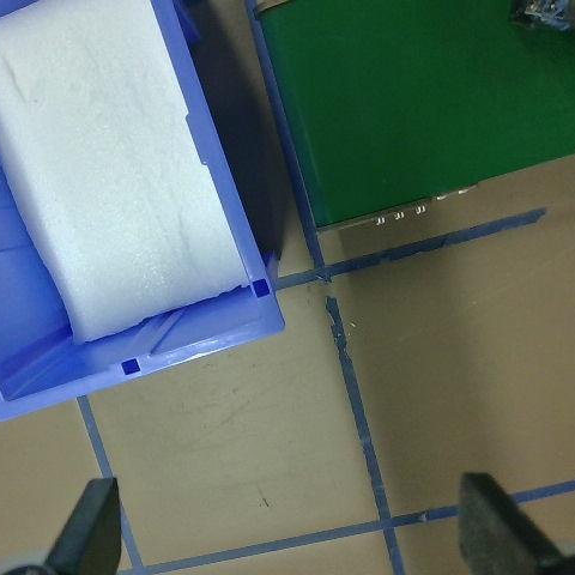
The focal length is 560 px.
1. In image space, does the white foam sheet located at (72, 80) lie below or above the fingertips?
In the 2D image, the white foam sheet located at (72, 80) is above the fingertips.
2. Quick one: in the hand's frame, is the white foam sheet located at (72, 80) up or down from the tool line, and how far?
Move 18.6cm up.
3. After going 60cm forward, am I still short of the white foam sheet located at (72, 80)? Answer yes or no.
no
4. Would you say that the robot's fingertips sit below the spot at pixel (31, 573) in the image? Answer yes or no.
No.
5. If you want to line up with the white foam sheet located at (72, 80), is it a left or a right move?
Should be left.
